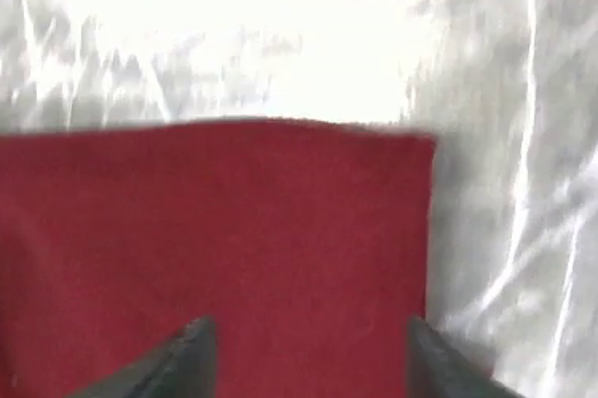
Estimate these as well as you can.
Prompt: Do you need to move left to be aligned with the maroon cloth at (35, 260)?
Response: yes

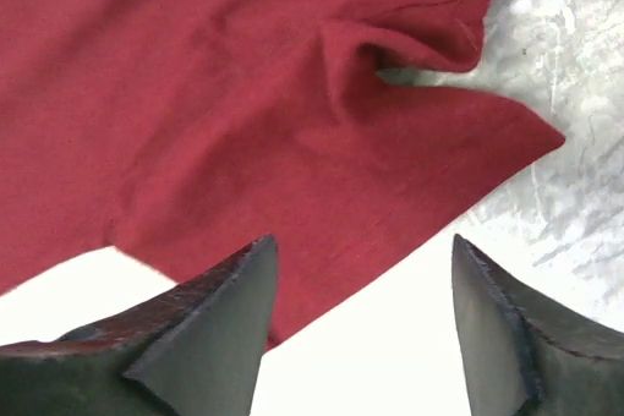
Prompt: Do you need to move left to be aligned with the maroon cloth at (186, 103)?
Response: yes

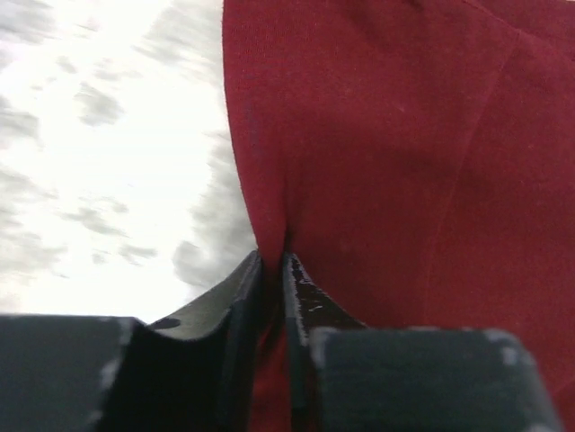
Prompt: Do you need to move left to be aligned with the maroon cloth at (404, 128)?
Response: no

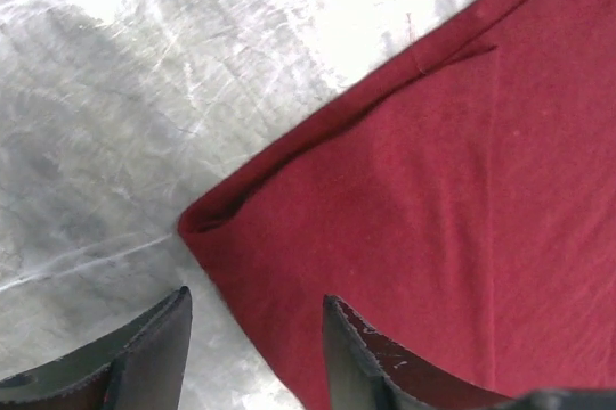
Prompt: Do you need to move left to be aligned with the maroon cloth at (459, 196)?
Response: no

